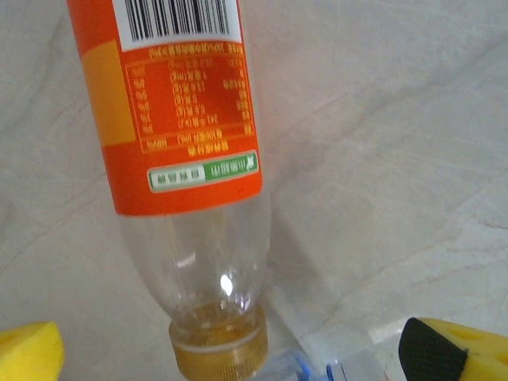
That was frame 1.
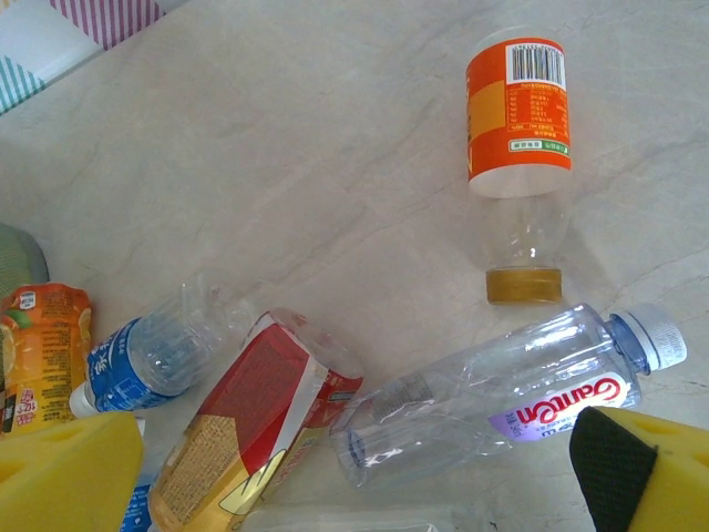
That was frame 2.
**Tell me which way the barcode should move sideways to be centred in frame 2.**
left

